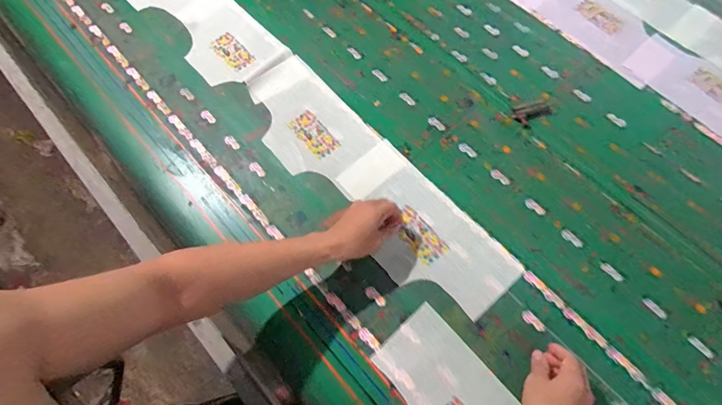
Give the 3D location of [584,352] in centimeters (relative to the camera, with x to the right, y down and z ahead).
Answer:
(33.2, 22.2, 57.3)

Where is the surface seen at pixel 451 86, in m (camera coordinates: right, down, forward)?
(0.177, -0.227, 0.750)

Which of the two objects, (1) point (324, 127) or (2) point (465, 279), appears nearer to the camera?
(2) point (465, 279)

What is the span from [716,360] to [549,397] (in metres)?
0.304

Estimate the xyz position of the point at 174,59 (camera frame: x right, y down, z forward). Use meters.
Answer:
(-0.366, -0.281, 0.759)

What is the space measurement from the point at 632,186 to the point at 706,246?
0.141m

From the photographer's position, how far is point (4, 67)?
0.740 meters

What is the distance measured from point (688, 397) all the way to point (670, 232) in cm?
25.0

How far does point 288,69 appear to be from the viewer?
0.757 m

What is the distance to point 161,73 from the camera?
751mm

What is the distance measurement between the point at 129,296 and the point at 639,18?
1021 mm

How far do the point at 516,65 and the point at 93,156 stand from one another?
86.7cm

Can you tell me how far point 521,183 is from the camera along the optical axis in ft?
2.205

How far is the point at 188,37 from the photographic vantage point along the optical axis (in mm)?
781

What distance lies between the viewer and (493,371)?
0.566 meters

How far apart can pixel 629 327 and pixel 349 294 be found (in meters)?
0.431

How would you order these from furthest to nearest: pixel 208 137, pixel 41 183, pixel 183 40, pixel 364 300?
pixel 41 183
pixel 183 40
pixel 208 137
pixel 364 300

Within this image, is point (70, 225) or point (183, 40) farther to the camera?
point (70, 225)

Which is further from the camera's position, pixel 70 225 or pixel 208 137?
pixel 70 225

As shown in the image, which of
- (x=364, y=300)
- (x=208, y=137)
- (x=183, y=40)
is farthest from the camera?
(x=183, y=40)

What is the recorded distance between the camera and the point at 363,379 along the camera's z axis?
0.566m

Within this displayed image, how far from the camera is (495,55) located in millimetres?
774

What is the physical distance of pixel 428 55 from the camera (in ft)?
2.555
